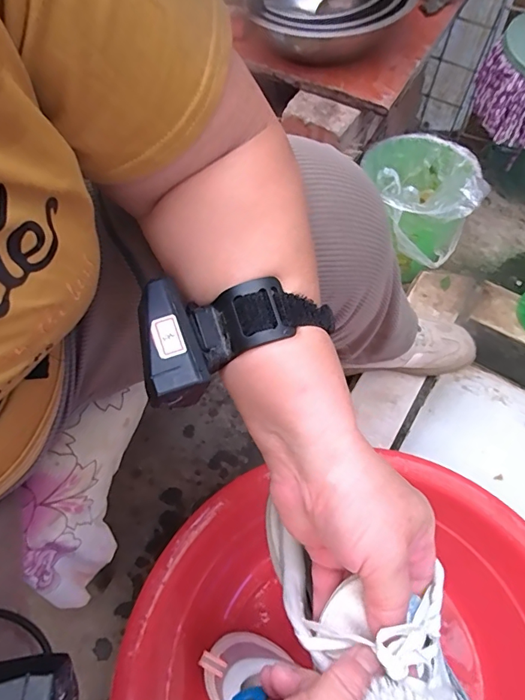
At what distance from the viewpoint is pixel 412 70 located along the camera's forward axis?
761mm

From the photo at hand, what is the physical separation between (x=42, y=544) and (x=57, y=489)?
4.9 centimetres

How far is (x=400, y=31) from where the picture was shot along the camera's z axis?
2.658 feet

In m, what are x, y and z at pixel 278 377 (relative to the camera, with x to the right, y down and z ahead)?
(0.008, 0.015, 0.235)

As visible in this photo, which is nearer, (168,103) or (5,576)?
(168,103)

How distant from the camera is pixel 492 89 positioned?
0.82m

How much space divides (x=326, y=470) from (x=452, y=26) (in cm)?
109.3

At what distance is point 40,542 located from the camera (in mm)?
403

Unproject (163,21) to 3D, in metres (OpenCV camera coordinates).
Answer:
(-0.042, -0.140, 0.199)

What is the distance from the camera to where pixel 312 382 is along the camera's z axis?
233mm

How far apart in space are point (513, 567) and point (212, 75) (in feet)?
1.66

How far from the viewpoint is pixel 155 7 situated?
193mm

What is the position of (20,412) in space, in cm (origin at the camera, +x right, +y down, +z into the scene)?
(-16.0, 4.2, 29.9)

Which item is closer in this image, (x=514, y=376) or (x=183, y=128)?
(x=183, y=128)

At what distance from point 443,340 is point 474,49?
2.263 feet

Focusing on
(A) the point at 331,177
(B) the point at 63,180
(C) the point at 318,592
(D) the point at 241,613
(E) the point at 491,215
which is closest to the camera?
(B) the point at 63,180

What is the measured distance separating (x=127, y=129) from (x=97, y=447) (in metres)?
0.32

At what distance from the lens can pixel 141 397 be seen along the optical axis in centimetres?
48.7

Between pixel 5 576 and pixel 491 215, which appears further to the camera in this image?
pixel 491 215

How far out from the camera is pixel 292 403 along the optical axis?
231mm

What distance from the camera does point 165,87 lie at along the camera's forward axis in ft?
0.70

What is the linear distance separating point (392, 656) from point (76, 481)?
0.33 m

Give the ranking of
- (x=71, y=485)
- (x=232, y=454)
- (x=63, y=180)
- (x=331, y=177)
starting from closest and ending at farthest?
(x=63, y=180) → (x=331, y=177) → (x=71, y=485) → (x=232, y=454)
